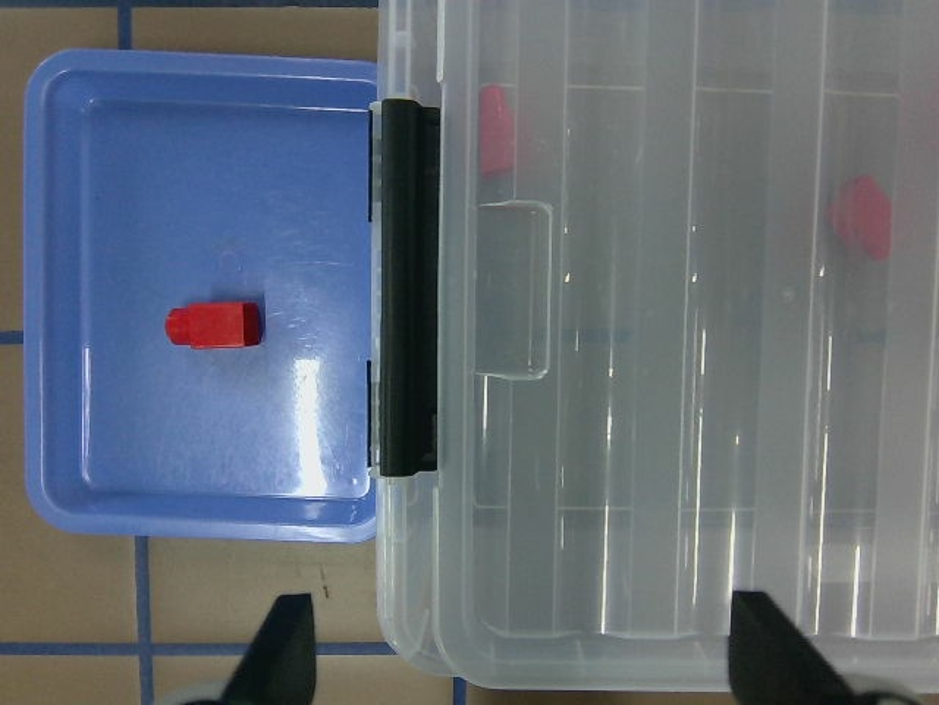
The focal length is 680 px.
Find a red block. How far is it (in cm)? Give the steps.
Location: (229, 323)
Endpoints: (165, 326), (260, 326)
Span in pixels = 260 - 165 = 95 px
Actual span ≈ 6.3 cm
Distance = focal length * actual span / span in pixels = 680 * 6.3 / 95 = 45.1 cm
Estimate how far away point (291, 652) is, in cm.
12.6
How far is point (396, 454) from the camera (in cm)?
32.2
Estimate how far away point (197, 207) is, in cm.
49.1
